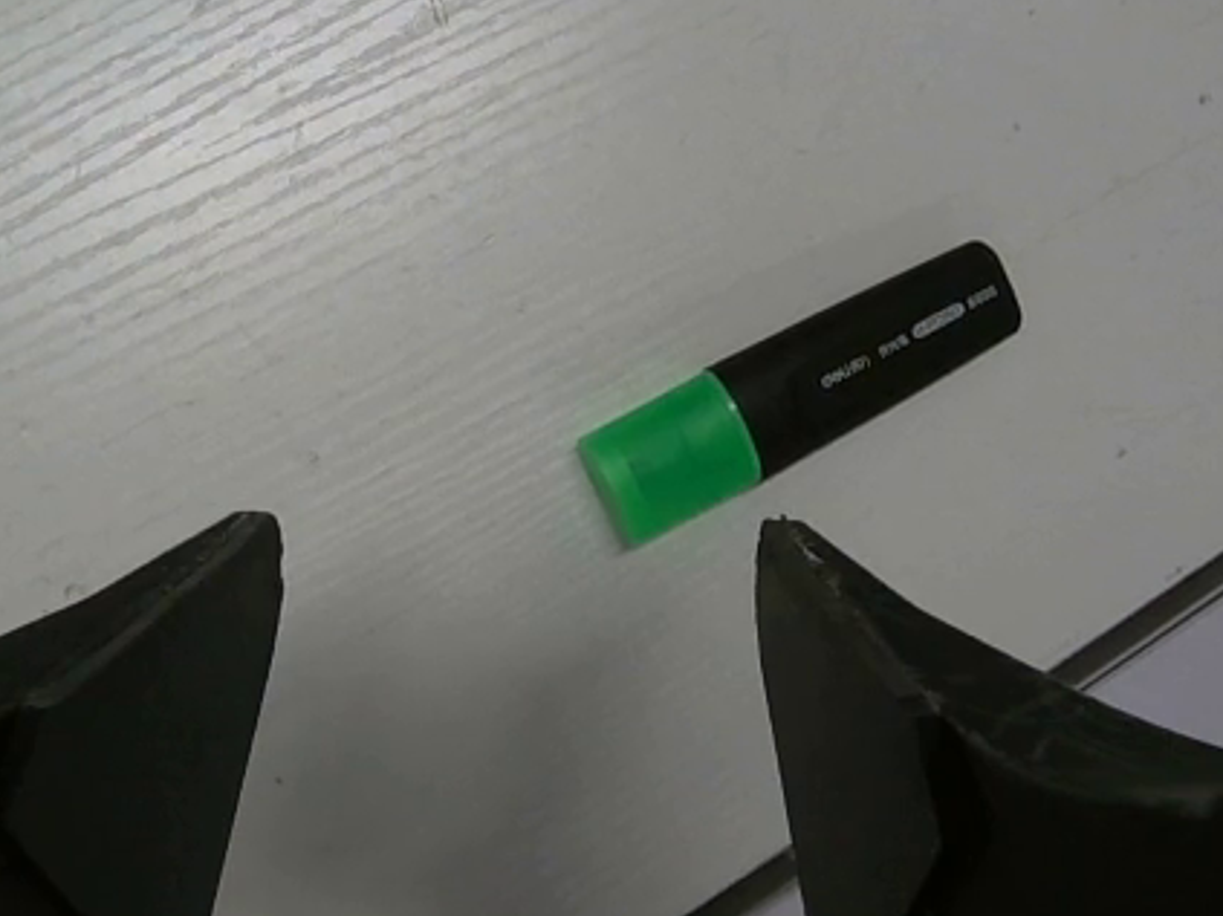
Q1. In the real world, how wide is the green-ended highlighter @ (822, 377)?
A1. It measures about 1 inch.

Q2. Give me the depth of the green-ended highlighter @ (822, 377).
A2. About 10 inches.

